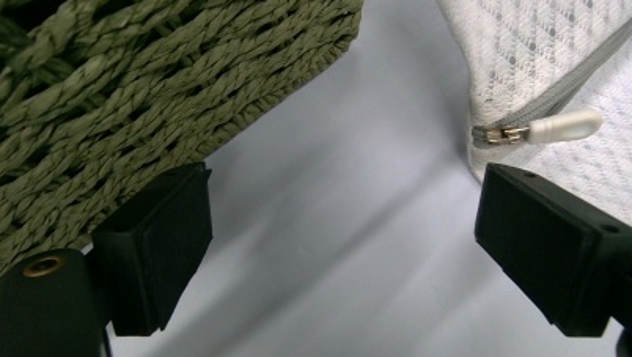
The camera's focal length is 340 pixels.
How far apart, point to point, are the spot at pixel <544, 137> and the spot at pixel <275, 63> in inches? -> 3.4 inches.
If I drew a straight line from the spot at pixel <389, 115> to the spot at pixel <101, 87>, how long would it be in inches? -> 3.7 inches.
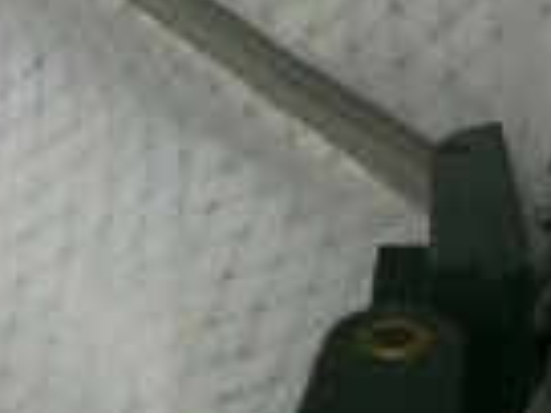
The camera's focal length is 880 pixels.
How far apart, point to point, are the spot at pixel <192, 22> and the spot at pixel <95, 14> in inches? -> 0.6 inches.
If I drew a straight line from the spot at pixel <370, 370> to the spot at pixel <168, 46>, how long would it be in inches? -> 3.2 inches.
